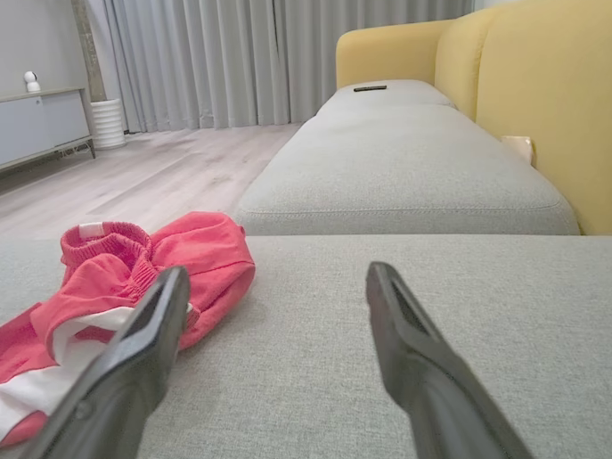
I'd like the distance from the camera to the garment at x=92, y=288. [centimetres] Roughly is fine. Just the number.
25

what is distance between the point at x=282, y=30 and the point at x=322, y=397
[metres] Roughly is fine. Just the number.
3.87

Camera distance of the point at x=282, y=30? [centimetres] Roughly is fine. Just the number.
370

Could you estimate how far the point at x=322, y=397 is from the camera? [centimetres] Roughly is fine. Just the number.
26

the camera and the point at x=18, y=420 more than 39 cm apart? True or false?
false

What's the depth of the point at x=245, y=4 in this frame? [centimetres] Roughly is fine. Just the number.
367

